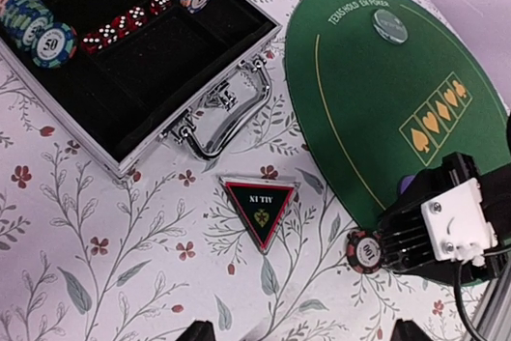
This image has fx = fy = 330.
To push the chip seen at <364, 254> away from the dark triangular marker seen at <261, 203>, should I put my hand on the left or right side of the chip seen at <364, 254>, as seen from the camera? left
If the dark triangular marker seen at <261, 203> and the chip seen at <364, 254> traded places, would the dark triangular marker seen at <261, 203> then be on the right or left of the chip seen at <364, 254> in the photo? right
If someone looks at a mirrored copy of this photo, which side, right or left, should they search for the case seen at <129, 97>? right
